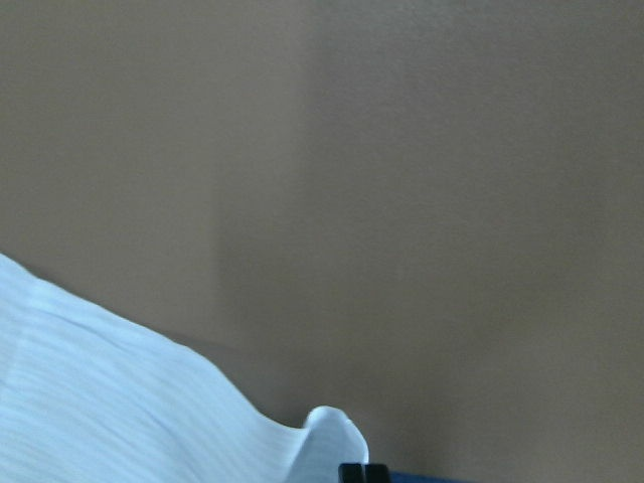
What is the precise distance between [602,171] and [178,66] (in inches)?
6.47

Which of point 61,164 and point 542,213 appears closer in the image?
point 542,213

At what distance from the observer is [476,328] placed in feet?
0.57

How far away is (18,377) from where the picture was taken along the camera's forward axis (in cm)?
20.6

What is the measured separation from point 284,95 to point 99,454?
170 millimetres

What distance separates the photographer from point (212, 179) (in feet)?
0.62

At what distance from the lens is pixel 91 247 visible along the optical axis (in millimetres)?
203

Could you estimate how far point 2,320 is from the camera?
0.677 feet

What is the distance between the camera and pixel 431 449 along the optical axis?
0.595 feet

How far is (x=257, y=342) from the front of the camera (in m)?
0.19

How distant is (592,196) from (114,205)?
18.7cm

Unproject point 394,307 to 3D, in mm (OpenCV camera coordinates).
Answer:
(28, 26, 179)

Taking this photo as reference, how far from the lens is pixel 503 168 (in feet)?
0.55

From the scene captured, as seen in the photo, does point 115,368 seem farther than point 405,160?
Yes

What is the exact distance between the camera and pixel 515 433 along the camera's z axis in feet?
0.57

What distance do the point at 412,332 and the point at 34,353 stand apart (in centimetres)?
16.5

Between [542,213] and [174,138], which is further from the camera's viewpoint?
[174,138]

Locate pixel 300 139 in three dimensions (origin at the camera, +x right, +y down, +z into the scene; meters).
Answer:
(-0.009, -0.039, 0.181)

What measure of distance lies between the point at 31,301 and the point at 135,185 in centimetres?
7.2

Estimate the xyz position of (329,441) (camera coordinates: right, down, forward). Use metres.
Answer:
(0.002, 0.077, 0.178)

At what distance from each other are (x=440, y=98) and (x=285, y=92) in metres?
0.06
